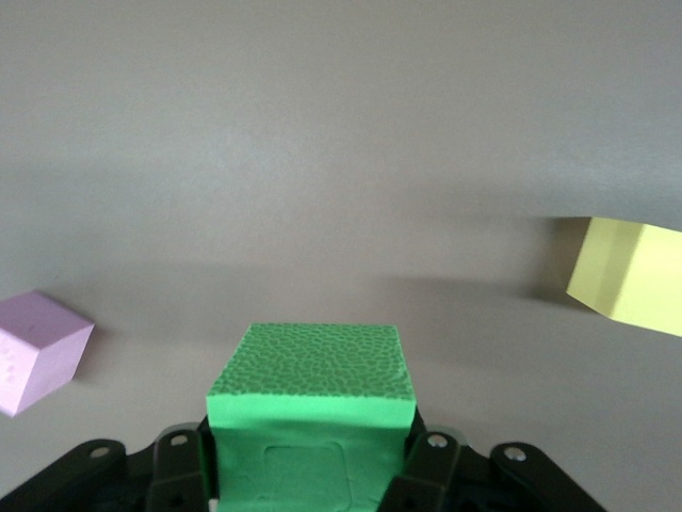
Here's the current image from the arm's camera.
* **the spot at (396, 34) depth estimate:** 11.5 in
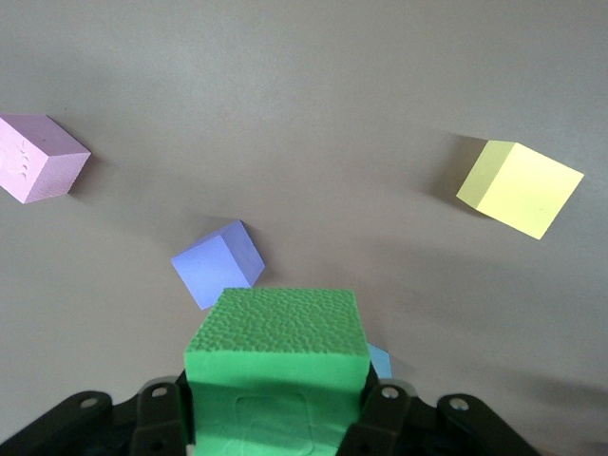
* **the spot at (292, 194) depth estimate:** 15.2 in
